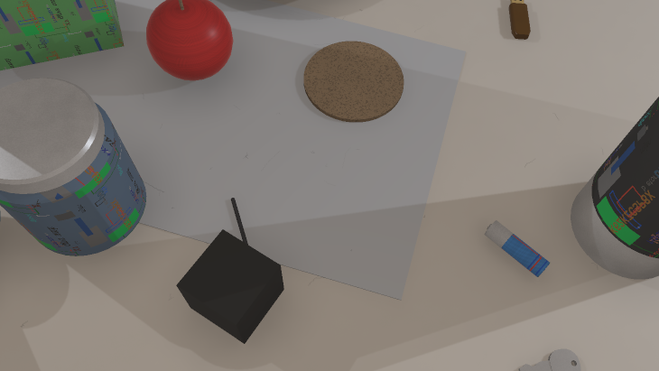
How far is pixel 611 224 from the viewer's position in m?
0.389

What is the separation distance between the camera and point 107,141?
0.366m

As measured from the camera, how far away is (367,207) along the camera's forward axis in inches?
17.49

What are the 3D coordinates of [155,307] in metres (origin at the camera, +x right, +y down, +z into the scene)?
(-0.121, 0.085, 0.404)

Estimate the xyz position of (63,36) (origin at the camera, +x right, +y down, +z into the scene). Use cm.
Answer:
(-22.1, -12.4, 49.1)

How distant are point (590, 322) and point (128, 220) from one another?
33.9cm

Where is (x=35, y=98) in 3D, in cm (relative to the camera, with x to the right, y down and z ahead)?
(-17.8, -5.3, 35.9)

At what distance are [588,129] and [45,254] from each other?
0.444 metres

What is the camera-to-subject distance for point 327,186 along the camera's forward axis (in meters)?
0.453

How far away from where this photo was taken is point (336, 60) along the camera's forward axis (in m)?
0.512

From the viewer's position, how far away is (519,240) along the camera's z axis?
16.47 inches

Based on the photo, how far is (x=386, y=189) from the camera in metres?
0.453

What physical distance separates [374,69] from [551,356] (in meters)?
0.276

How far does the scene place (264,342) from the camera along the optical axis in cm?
39.2

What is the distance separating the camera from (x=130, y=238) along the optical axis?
0.429 metres
